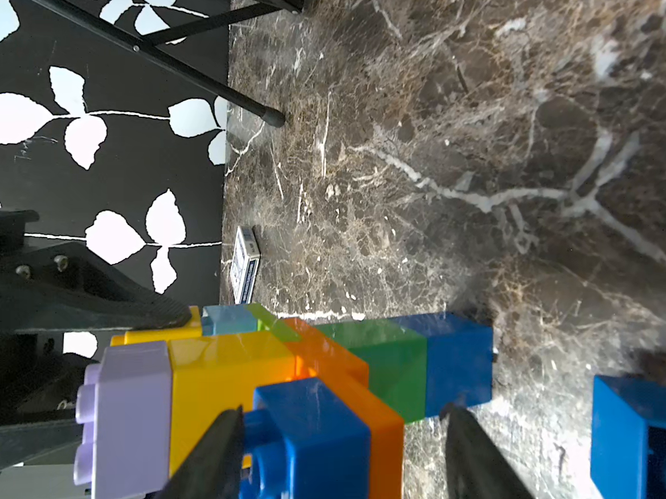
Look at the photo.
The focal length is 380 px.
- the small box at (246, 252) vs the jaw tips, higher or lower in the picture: higher
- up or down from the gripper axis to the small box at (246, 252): down
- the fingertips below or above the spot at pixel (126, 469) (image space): above
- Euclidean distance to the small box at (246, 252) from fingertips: 44 cm
